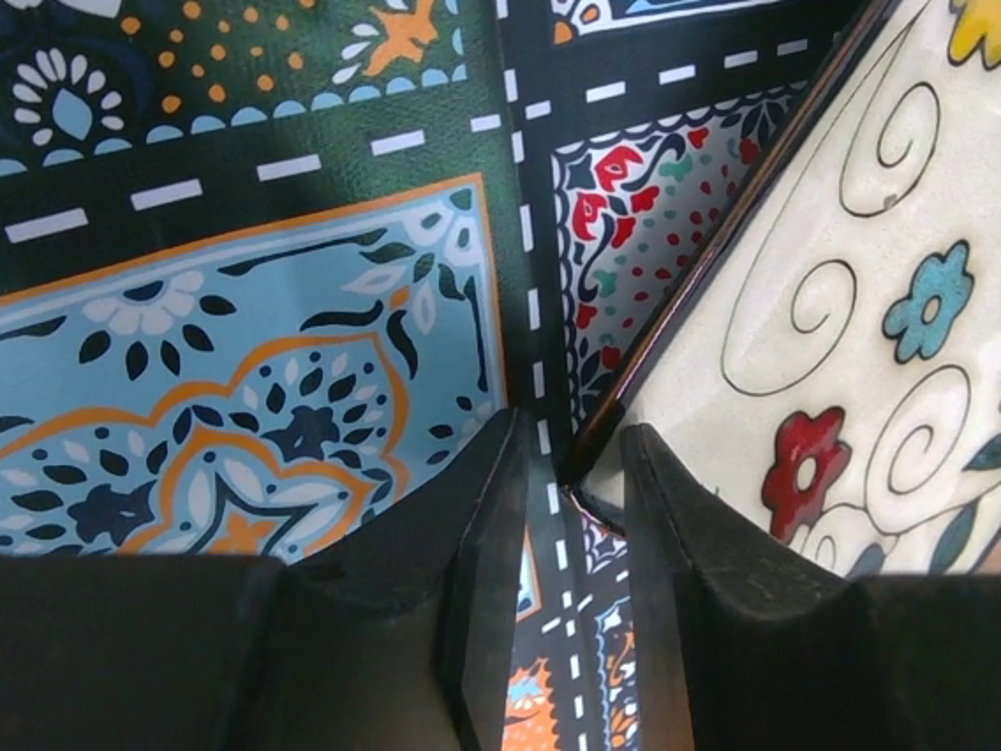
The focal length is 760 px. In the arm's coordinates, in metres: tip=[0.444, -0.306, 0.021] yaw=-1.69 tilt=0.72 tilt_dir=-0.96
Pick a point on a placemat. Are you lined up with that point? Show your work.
Placemat: pixel (164, 258)
Where the gripper would land if lowered straight down: (544, 409)
Offset right in the picture ≈ -0.064 m
Offset up in the picture ≈ 0.044 m
Picture right, in the arm's axes = (cos(yaw), sin(yaw)) = (cos(-1.69), sin(-1.69)) = (-0.119, -0.993)
Picture up, in the arm's axes = (-sin(yaw), cos(yaw)) = (0.993, -0.119)
Move = offset right × picture right + offset up × picture up = -0.064 × (-0.119, -0.993) + 0.044 × (0.993, -0.119) = (0.051, 0.058) m
Target = tip + move = (0.444, -0.306) + (0.051, 0.058) = (0.495, -0.248) m
Distance to move = √(0.051² + 0.058²) = 0.077 m
Lined up (within 0.02 m)? 0.077 ≥ 0.02, so no
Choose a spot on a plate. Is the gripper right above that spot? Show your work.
Plate: pixel (940, 258)
Where the gripper would land if lowered straight down: (544, 409)
Offset right in the picture ≈ 0.107 m
Offset up in the picture ≈ 0.020 m
Picture right, in the arm's axes = (cos(yaw), sin(yaw)) = (cos(-1.69), sin(-1.69)) = (-0.119, -0.993)
Picture up, in the arm's axes = (-sin(yaw), cos(yaw)) = (0.993, -0.119)
Move = offset right × picture right + offset up × picture up = 0.107 × (-0.119, -0.993) + 0.020 × (0.993, -0.119) = (0.007, -0.109) m
Target = tip + move = (0.444, -0.306) + (0.007, -0.109) = (0.451, -0.415) m
Distance to move = √(0.007² + (-0.109)²) = 0.109 m
Lined up (within 0.02 m)? 0.109 ≥ 0.02, so no
